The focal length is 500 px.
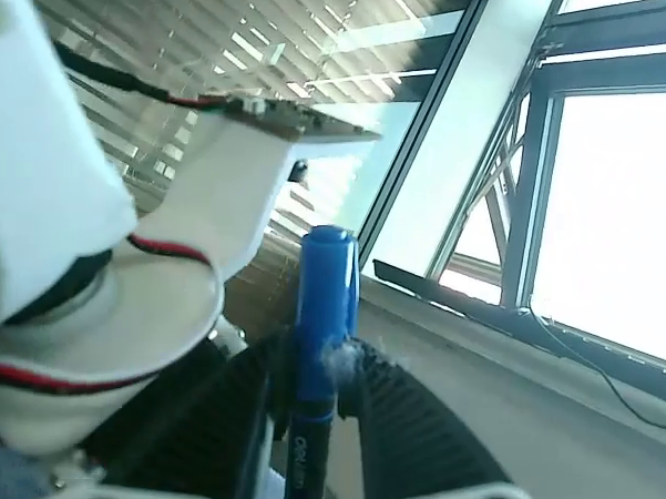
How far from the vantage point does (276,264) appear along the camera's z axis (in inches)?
27.90

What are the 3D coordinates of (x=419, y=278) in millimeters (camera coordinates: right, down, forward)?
(110, 38, 634)

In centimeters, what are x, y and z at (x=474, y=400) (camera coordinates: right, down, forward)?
(15.3, 16.3, 53.6)

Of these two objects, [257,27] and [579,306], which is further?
[579,306]

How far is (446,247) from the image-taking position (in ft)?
2.876

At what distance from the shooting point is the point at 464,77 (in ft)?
2.712

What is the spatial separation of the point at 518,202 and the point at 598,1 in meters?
0.357

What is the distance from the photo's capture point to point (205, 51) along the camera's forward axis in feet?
2.002

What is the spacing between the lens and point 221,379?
106 mm

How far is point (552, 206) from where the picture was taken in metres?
0.921

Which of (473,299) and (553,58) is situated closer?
(473,299)

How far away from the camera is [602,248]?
836 mm

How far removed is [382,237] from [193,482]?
719 mm

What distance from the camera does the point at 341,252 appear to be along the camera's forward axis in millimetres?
113

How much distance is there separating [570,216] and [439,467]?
90.9cm

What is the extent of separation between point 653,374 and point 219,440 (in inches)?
16.92

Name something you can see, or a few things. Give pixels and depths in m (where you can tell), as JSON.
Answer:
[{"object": "window", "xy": [612, 204]}, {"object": "blue pen", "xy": [326, 294], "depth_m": 0.115}]

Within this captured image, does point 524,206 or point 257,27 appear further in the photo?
point 524,206
